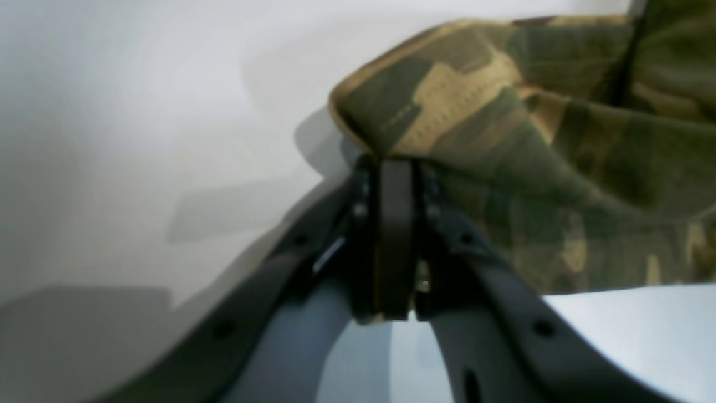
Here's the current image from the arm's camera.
**Estimate how far from the lens pixel [522, 225] is.**
The range from the camera to pixel [522, 225] is 12.0 centimeters.

**Measure pixel [247, 303] to the t-shirt seen at [566, 129], straight line.**
The segment joining pixel [247, 303] and the t-shirt seen at [566, 129] has a length of 11.2 centimeters.

**I'd like the distance from the camera to the t-shirt seen at [566, 129].**
Measured from the camera, the t-shirt seen at [566, 129] is 12.4 centimeters away.

**From the camera's point of view, is pixel [614, 272] or pixel [247, 303] farther away?**
Measured from the camera, the farther of pixel [247, 303] and pixel [614, 272] is pixel [614, 272].

**How far back from the lens is pixel [18, 125]?**
From the lens, pixel [18, 125] is about 11.0 centimeters away.

**Where along the depth axis is pixel [153, 11], counting from the camera?**
In this image, the depth of pixel [153, 11] is roughly 11.5 centimeters.

**Quick one: depth of pixel [44, 223]?**
The depth of pixel [44, 223] is 11.0 centimeters.

**I want to know how far pixel [125, 106] is from the camera.**
Pixel [125, 106] appears at a camera distance of 11.3 centimeters.

